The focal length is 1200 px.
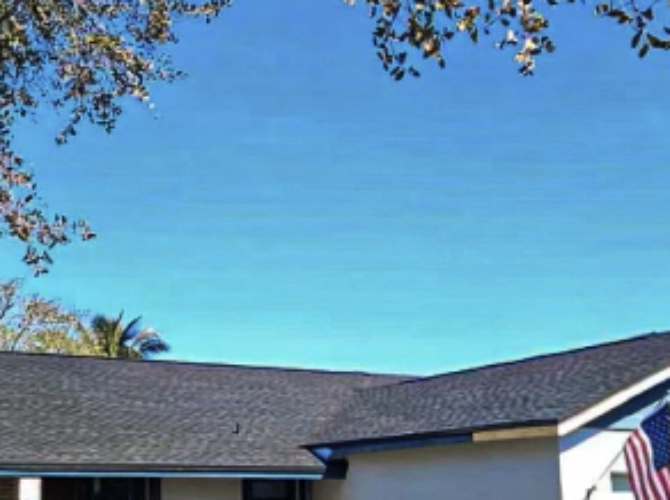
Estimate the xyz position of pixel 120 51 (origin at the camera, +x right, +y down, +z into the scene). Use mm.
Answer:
(-1612, -1492, 8972)

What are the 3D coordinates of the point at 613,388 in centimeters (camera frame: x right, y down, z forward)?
(428, 219, 1956)

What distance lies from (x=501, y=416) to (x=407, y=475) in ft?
8.28

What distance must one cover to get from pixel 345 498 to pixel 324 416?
313cm

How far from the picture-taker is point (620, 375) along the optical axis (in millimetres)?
20319

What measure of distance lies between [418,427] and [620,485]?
3806 millimetres

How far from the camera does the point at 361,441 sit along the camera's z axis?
22.3 metres

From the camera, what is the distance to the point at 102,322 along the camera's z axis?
48806 mm

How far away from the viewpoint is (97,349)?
48.9 m

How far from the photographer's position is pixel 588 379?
20.8m

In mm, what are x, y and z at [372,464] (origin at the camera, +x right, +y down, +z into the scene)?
(678, 3993, 22545)

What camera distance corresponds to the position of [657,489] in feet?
62.1

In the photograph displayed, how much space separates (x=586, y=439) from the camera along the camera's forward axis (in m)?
19.1

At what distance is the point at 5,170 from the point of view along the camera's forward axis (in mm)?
8565

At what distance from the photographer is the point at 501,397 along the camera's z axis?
70.9 ft

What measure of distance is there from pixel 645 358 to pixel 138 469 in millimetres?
8734
